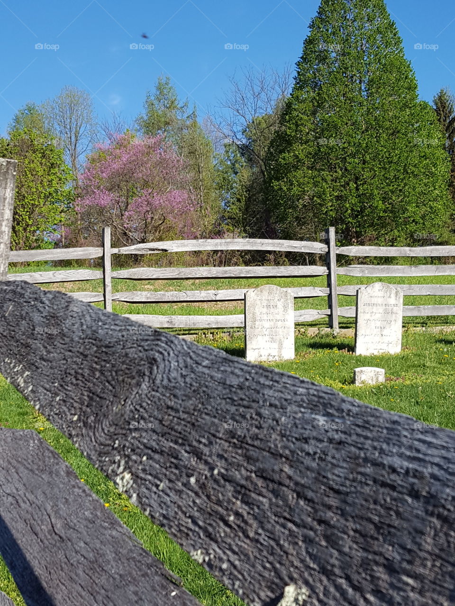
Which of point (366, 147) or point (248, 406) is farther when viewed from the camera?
point (366, 147)

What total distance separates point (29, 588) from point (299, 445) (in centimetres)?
103

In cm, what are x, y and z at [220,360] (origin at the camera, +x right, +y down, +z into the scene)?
(-1, 9, 84)

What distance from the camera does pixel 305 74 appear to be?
2284 centimetres

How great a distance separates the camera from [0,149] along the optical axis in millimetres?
24719

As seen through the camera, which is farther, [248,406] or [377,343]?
[377,343]

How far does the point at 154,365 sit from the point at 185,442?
17 cm

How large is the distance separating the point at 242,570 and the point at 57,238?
91.6ft

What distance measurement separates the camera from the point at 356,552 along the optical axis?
0.55 metres

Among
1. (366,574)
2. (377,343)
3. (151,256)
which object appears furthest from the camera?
(151,256)

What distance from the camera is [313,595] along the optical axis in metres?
0.56

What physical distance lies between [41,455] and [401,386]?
5.44 meters

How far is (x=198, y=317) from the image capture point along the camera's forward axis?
9461mm

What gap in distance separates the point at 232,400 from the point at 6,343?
984 millimetres

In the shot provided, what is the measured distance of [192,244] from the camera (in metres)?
9.79

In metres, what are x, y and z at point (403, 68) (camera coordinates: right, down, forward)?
(7.27, -9.72, 21.92)

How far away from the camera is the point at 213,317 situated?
9570mm

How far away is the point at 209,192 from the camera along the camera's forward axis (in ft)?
95.8

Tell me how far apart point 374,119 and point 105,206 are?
39.2 feet

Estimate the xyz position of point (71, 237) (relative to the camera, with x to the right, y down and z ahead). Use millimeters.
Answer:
(-7957, -3345, 26984)

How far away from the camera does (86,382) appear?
1021 millimetres

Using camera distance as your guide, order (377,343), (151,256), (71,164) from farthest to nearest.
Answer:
(71,164) > (151,256) > (377,343)

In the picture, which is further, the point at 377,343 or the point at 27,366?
the point at 377,343
